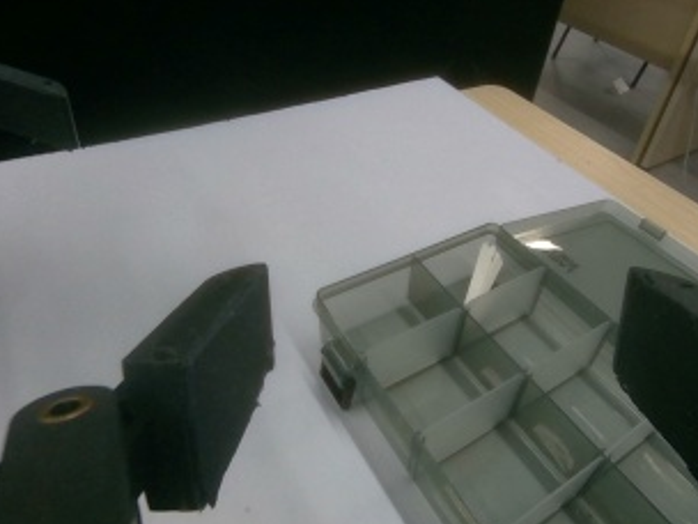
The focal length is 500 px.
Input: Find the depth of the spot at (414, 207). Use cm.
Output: The depth is 39 centimetres.
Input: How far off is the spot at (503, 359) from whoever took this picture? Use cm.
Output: Roughly 25 centimetres from the viewpoint.
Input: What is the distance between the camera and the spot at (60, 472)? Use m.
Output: About 0.04 metres.
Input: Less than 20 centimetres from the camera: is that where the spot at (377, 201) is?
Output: No
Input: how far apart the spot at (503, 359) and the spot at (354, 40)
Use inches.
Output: About 38 inches, straight-line.
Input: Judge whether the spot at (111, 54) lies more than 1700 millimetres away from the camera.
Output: No
